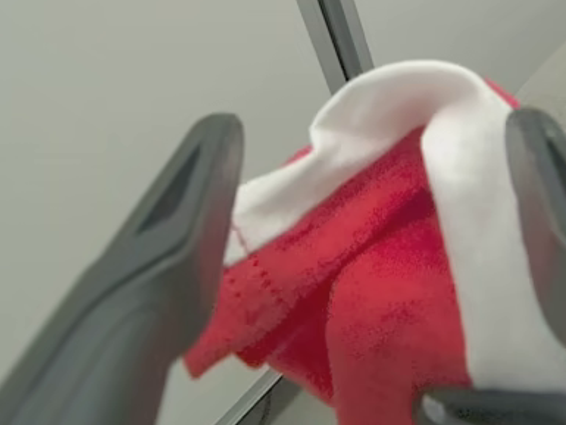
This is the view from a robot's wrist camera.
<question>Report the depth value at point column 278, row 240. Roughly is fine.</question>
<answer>Point column 278, row 240 has a depth from the camera of 13 centimeters.</answer>
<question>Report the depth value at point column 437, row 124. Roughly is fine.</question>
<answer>Point column 437, row 124 has a depth from the camera of 12 centimeters.</answer>
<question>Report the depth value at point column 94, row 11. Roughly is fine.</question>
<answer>Point column 94, row 11 has a depth from the camera of 60 centimeters.</answer>
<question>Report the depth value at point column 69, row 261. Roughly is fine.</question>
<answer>Point column 69, row 261 has a depth from the camera of 65 centimeters.</answer>
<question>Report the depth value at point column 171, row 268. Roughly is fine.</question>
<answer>Point column 171, row 268 has a depth from the camera of 9 centimeters.</answer>
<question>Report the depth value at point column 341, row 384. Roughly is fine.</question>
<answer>Point column 341, row 384 has a depth from the camera of 12 centimeters.</answer>
